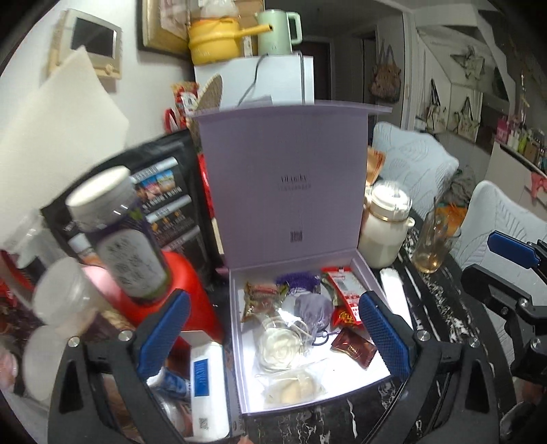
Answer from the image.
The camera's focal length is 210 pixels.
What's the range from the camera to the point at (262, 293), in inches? 11.5 in
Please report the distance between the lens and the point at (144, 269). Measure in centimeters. 14.8 cm
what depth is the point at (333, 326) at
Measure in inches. 10.9 in
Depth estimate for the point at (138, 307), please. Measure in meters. 0.166 m
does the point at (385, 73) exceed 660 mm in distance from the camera Yes
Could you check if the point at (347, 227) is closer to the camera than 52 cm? Yes
